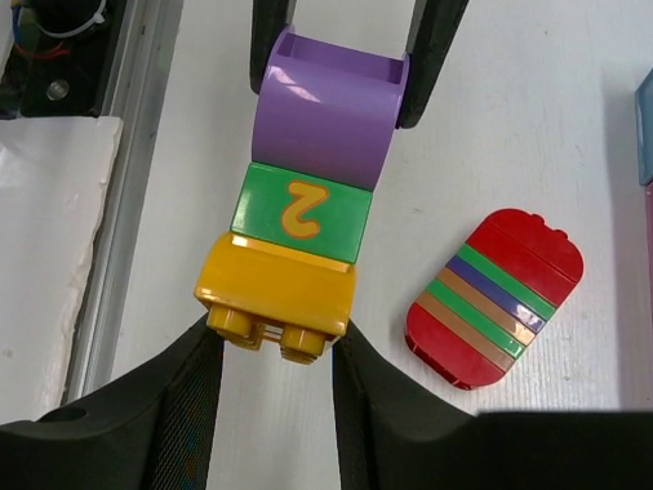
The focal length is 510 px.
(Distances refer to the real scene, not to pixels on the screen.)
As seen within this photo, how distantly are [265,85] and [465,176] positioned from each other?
0.262 meters

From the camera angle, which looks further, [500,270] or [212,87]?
[212,87]

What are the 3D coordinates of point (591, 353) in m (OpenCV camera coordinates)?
(0.160, 0.066, 0.309)

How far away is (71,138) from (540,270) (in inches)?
14.15

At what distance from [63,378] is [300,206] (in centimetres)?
29.1

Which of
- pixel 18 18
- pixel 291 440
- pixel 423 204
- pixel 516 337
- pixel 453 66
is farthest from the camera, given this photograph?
pixel 18 18

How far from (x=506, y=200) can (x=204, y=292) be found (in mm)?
284

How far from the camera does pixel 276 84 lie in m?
0.119

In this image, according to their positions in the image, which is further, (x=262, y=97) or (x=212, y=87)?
(x=212, y=87)

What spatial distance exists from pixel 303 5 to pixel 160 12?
128mm

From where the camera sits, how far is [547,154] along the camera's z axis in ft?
1.171

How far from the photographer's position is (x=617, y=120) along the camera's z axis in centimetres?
36.0

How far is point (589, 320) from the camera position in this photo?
0.316 metres

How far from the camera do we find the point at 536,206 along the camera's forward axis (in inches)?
13.57

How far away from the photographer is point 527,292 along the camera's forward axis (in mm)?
294

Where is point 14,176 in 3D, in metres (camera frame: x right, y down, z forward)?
(-0.251, -0.056, 0.394)

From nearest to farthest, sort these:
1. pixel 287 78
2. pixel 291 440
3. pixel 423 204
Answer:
1. pixel 287 78
2. pixel 291 440
3. pixel 423 204

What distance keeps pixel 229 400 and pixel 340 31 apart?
297 mm

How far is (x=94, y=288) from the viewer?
359mm

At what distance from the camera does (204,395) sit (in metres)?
0.113

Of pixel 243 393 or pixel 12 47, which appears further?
pixel 12 47

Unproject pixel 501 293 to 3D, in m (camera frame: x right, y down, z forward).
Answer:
(0.100, 0.028, 0.295)

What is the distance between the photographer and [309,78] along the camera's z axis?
0.392 feet
